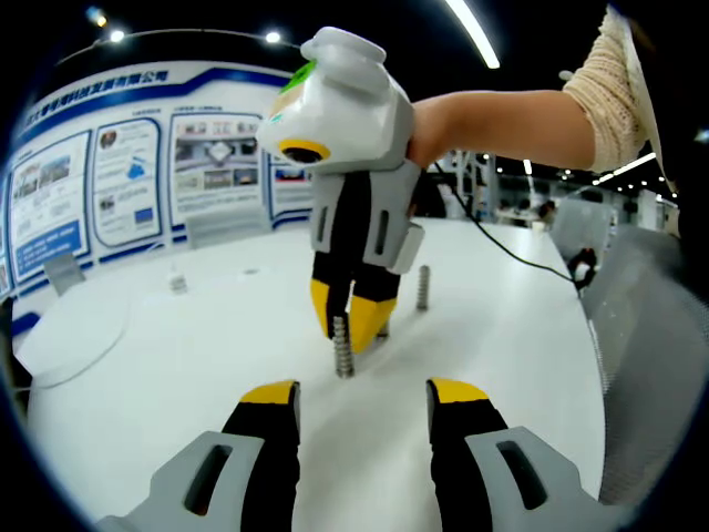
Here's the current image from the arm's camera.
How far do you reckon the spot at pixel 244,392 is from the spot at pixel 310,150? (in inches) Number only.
7.2

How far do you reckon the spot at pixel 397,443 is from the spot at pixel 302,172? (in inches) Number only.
101.1

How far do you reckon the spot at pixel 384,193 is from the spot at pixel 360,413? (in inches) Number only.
5.8

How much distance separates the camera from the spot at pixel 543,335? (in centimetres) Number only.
20.8

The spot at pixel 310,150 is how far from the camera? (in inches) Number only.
4.1

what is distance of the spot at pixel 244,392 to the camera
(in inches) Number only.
6.2

